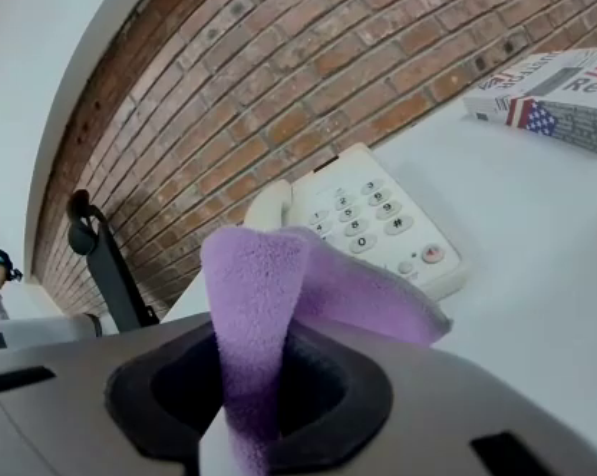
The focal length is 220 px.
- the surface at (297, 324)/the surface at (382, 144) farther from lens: the surface at (382, 144)
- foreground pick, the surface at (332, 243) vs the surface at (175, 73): the surface at (332, 243)
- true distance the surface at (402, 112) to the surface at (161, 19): 26 inches
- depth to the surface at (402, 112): 16 inches
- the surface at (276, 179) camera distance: 21 inches
